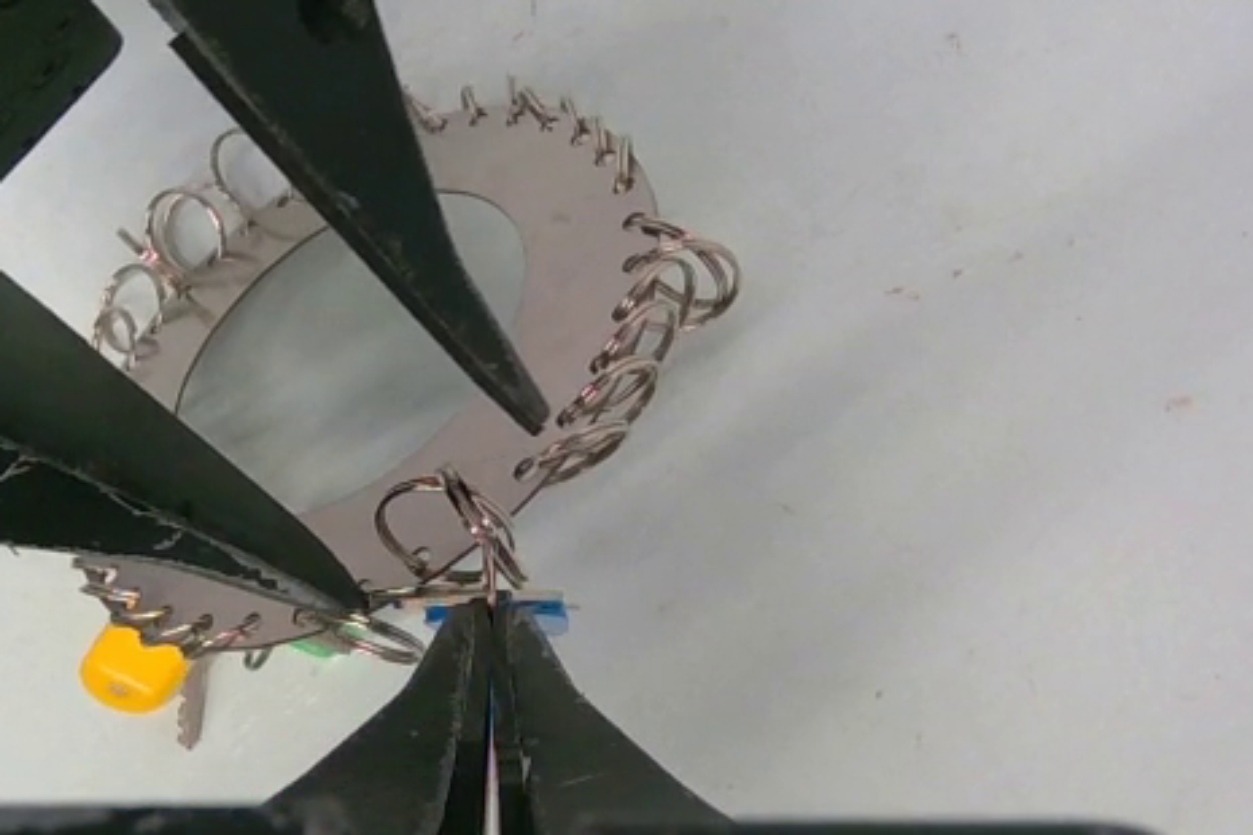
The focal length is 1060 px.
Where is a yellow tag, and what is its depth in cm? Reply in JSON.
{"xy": [125, 674], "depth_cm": 25.7}
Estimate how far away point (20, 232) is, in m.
0.271
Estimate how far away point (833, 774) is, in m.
0.263
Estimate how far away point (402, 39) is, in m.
0.271
